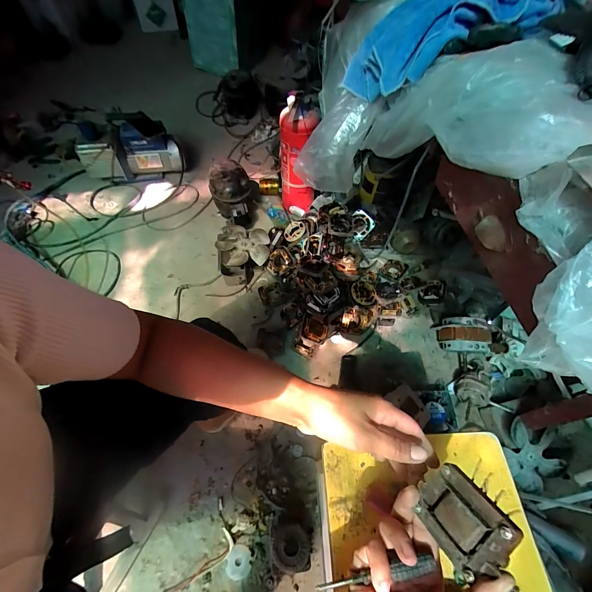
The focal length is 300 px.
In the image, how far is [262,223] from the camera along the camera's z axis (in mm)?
1162

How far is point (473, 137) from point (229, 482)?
0.833m

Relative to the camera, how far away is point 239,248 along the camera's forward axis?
1003mm

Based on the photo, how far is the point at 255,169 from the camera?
51.99 inches

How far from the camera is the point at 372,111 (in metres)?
0.543

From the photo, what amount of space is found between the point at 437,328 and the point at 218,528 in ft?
2.622

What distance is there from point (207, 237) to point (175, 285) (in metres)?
0.225

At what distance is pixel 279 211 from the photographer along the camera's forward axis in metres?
1.133

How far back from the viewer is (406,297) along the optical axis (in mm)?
927

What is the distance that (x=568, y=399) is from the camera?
2.078 ft

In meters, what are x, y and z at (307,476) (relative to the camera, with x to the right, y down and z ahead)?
(0.029, 0.447, 0.739)

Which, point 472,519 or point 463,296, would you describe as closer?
point 472,519

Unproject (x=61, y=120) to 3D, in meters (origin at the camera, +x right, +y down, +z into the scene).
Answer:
(-1.036, -0.776, 1.322)

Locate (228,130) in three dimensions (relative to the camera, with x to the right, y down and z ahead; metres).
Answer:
(-0.327, -0.802, 1.452)

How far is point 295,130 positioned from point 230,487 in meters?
0.984

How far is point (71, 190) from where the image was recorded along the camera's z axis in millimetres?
1197

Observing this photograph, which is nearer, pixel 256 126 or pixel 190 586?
pixel 190 586

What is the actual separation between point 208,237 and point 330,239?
0.471 meters

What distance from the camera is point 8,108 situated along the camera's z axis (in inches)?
50.62

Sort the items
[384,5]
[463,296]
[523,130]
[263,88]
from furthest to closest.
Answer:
[263,88] → [463,296] → [384,5] → [523,130]

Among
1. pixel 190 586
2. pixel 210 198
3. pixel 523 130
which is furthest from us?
pixel 210 198

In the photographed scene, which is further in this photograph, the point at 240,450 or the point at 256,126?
the point at 256,126

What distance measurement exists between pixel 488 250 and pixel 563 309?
0.164 metres
